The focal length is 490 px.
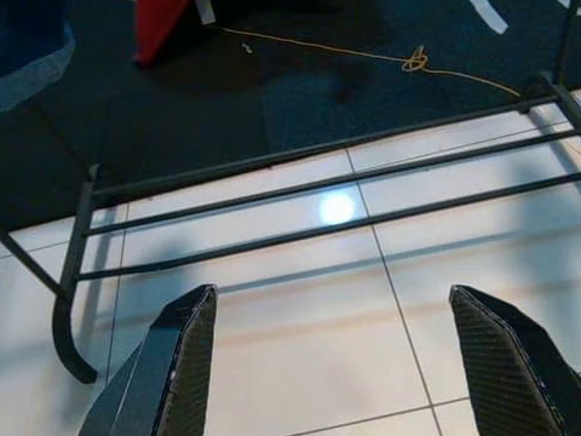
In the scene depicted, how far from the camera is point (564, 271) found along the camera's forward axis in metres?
0.84

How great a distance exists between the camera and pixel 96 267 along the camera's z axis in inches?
40.30

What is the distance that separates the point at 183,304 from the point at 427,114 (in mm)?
1091

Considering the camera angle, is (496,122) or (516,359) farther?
(496,122)

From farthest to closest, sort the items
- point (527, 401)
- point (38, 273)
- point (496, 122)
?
1. point (496, 122)
2. point (38, 273)
3. point (527, 401)

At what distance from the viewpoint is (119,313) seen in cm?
92.8

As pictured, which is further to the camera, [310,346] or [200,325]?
[310,346]

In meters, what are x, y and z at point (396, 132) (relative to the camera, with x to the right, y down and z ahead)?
(0.223, -0.180, 1.036)

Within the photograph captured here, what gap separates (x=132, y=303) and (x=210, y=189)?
30.9 cm

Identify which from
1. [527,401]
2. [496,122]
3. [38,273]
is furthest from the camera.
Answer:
[496,122]

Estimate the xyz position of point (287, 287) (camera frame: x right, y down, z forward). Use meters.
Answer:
(-0.006, 0.129, 0.903)

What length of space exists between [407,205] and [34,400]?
0.77 metres

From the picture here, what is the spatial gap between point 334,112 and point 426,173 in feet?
0.96

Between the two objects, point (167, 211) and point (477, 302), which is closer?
point (477, 302)

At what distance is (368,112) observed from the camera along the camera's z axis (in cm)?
115.6

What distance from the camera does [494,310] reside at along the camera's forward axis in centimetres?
9.5

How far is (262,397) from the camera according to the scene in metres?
0.78

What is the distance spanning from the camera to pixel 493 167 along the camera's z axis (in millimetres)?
996

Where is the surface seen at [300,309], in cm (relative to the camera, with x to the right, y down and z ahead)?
(1.8, 16.3, 86.9)

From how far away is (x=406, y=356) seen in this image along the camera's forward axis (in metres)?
0.79

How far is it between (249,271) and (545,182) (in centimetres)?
55.9

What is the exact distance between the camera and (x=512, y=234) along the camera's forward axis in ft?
2.95

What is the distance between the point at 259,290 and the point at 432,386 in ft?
1.14
